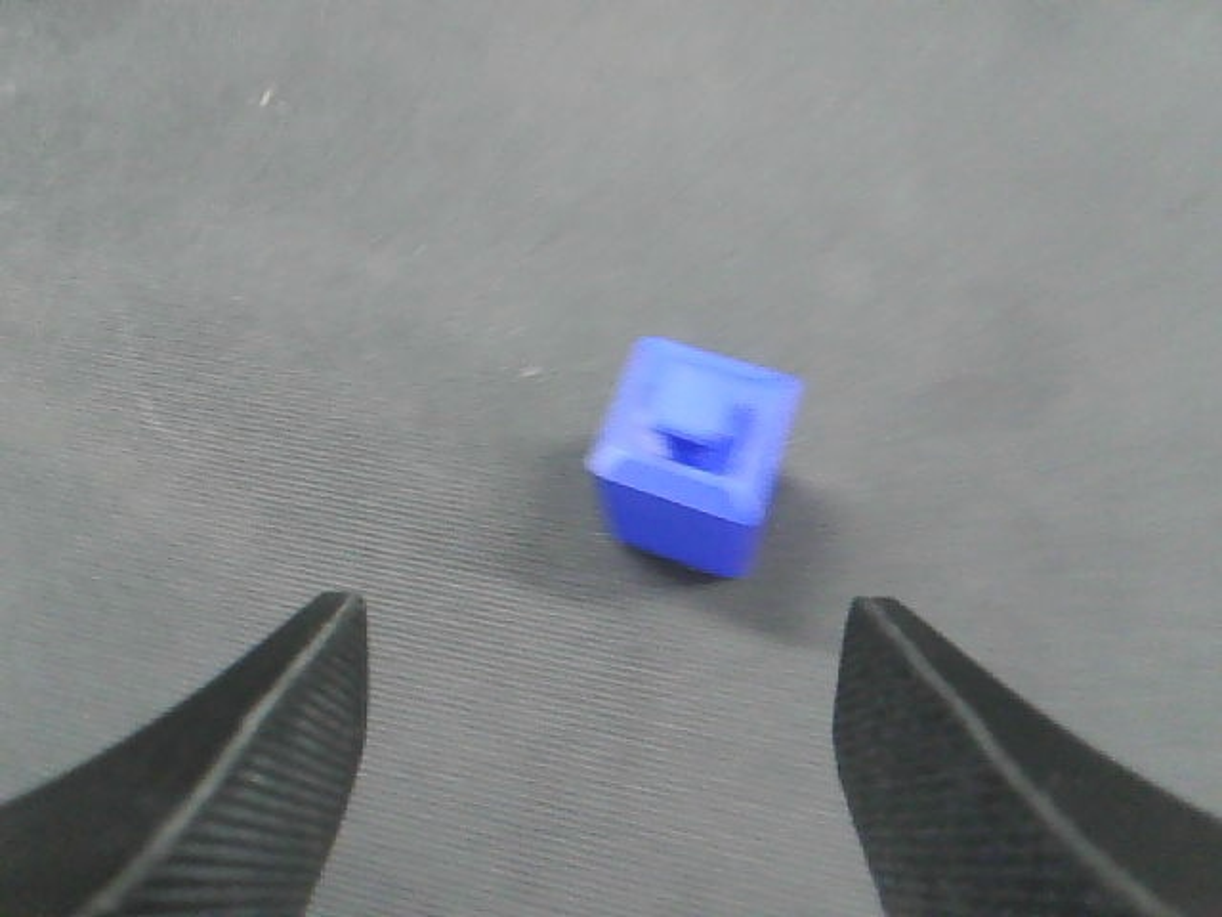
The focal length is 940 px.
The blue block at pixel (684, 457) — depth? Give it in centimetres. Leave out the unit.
26.0

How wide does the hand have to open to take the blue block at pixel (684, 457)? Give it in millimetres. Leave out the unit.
50

